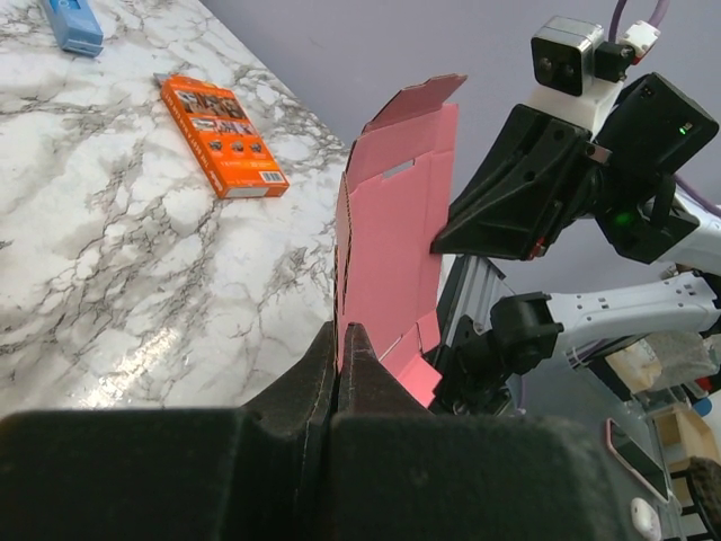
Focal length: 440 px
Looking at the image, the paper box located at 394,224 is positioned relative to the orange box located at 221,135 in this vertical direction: down.
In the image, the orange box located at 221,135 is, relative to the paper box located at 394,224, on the left.
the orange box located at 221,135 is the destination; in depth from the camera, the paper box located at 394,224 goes farther
